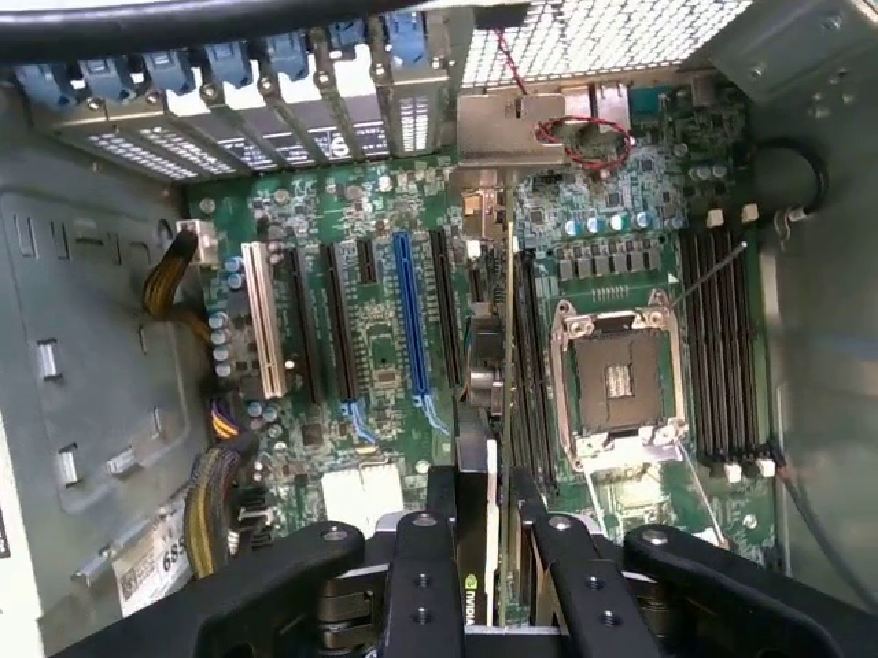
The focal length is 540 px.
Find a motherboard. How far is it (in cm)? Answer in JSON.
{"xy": [351, 294], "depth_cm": 30.7}
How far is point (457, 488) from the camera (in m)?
0.139
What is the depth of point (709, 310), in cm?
31.3
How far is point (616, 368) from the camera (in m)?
0.315
